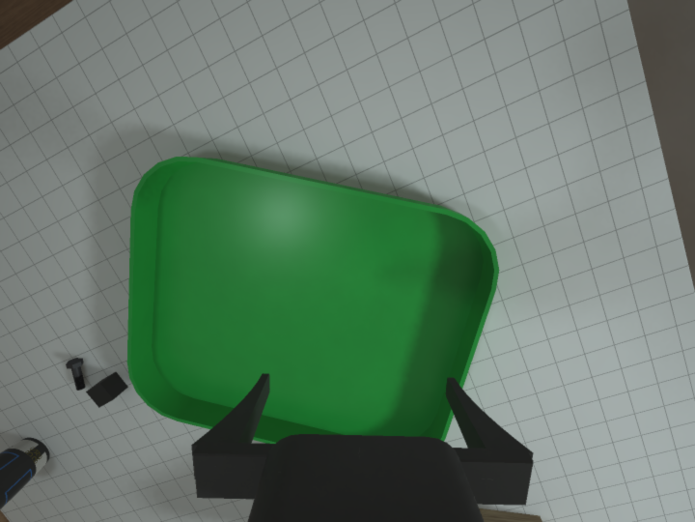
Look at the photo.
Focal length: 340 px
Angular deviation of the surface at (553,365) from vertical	90°
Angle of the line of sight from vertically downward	16°
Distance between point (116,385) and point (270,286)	19.9 centimetres
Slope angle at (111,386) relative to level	90°
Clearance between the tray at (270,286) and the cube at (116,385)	4.1 centimetres
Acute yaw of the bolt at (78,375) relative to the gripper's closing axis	88°
